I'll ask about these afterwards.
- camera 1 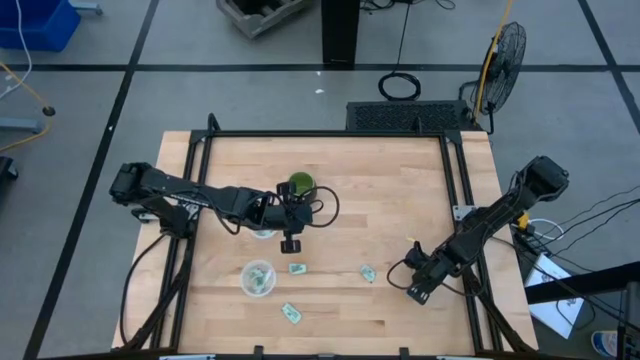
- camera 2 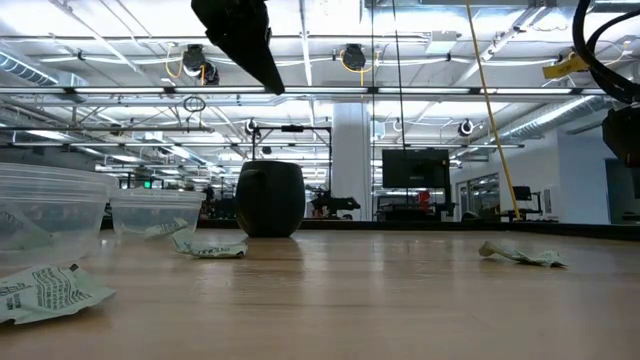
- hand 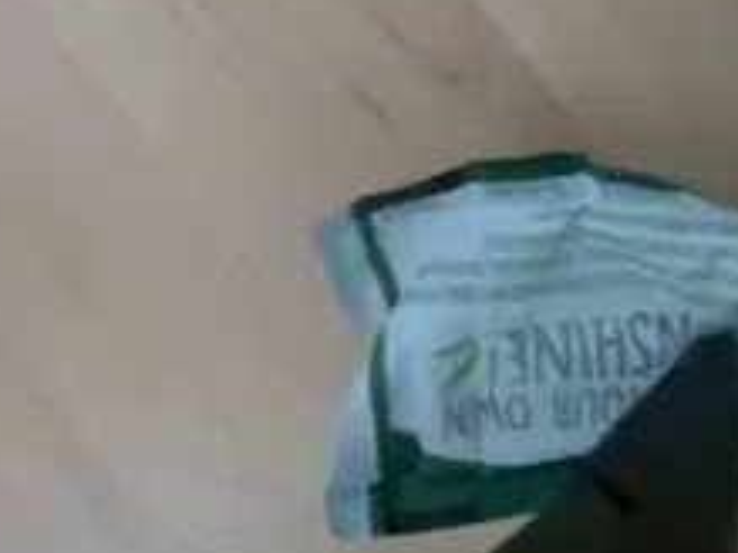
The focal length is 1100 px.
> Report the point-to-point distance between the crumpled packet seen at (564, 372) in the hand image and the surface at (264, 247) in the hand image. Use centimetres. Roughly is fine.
4 cm
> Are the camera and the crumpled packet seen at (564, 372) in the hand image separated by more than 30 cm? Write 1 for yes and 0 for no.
0
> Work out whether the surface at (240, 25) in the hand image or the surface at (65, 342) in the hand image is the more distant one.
the surface at (65, 342) in the hand image
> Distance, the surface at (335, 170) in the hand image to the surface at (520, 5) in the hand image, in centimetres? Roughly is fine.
3 cm
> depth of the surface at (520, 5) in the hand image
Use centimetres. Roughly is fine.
10 cm
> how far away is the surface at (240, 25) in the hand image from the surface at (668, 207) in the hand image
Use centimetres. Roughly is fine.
5 cm
